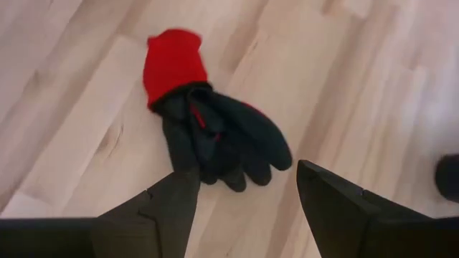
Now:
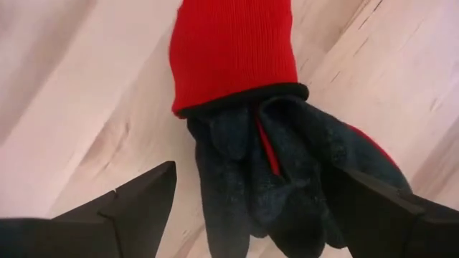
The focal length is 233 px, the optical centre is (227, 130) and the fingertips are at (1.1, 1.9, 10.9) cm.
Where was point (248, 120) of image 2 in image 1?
[183, 101]
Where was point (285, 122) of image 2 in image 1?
[205, 102]
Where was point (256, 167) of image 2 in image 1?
[193, 126]
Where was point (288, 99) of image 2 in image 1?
[201, 89]
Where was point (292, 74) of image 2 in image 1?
[202, 75]
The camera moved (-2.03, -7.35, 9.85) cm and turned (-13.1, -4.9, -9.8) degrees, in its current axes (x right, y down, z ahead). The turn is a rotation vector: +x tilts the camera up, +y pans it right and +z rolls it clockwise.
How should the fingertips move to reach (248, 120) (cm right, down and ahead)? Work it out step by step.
In image 1: (183, 101)
Lens distortion: small
Corrected for the turn = (183, 101) rotated by (13.1, 4.9, 9.8) degrees = (212, 39)
Shift in y = 39 − 120 = -81 px
Pixels from centre = 39 − 130 = -91 px
Depth = (focal length × move down − pixels from centre × move ahead) / shift = (233 × (-7.35) − (-91) × 9.85) / (-81) = (-1712.55 − (-896.35)) / (-81) = -816.2 / (-81) = 10.1 cm
Right of the camera = (x − centre x) × depth / focal length = (248 − 227) × 10.1 / 233 = 0.9 cm
Down from the camera = (y − centre y) × depth / focal length = (120 − 130) × 10.1 / 233 = -0.4 cm
Offset = (right, down, depth) − fingertips = (0.9, -0.4, 10.1) − (1.1, 1.9, 10.9) = (-0.2, -2.3, -0.8) cm
Between the fingers? no
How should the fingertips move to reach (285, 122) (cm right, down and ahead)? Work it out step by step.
In image 1: (205, 102)
Lens distortion: small
Corrected for the turn = (205, 102) rotated by (13.1, 4.9, 9.8) degrees = (234, 44)
Shift in y = 44 − 122 = -78 px
Pixels from centre = 44 − 130 = -86 px
Depth = (focal length × move down − pixels from centre × move ahead) / shift = (233 × (-7.35) − (-86) × 9.85) / (-78) = (-1712.55 − (-847.1)) / (-78) = -865.45 / (-78) = 11.1 cm
Right of the camera = (x − centre x) × depth / focal length = (285 − 227) × 11.1 / 233 = 2.8 cm
Down from the camera = (y − centre y) × depth / focal length = (122 − 130) × 11.1 / 233 = -0.4 cm
Offset = (right, down, depth) − fingertips = (2.8, -0.4, 11.1) − (1.1, 1.9, 10.9) = (1.7, -2.3, 0.2) cm
Between the fingers? no
